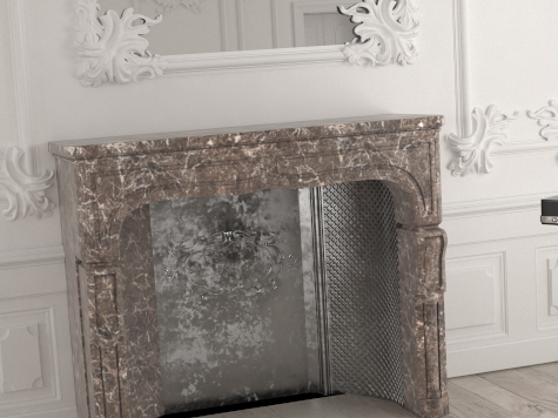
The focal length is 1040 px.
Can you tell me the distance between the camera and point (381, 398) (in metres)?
4.65

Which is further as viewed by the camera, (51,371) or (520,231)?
(520,231)

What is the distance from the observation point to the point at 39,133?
4119 mm

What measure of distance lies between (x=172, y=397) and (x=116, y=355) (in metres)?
0.74

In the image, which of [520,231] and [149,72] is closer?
[149,72]

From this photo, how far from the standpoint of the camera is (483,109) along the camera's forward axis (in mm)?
4833

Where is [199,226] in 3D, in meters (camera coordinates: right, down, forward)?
(-0.35, 0.07, 4.52)

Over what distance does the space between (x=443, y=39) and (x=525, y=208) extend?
2.90 ft

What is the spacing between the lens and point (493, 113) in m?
4.84

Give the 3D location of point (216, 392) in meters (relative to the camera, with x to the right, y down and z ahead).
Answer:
(-0.28, 0.82, 4.62)

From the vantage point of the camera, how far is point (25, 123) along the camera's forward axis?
13.3 ft

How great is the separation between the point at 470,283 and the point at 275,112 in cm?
124

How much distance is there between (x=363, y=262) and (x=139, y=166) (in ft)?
4.11

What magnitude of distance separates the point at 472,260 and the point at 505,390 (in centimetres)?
61

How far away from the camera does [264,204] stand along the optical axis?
4.62 meters

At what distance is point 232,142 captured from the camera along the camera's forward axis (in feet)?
12.8

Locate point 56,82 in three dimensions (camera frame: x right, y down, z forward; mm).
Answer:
(-895, -510, 4127)

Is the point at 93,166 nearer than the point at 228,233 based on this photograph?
Yes

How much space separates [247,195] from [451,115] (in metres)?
1.00

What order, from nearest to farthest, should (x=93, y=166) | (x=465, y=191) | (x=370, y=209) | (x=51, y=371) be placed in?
(x=93, y=166)
(x=51, y=371)
(x=370, y=209)
(x=465, y=191)

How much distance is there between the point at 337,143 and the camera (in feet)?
13.4

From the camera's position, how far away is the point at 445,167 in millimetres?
4793

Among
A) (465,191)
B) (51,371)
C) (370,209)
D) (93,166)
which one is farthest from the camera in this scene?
(465,191)
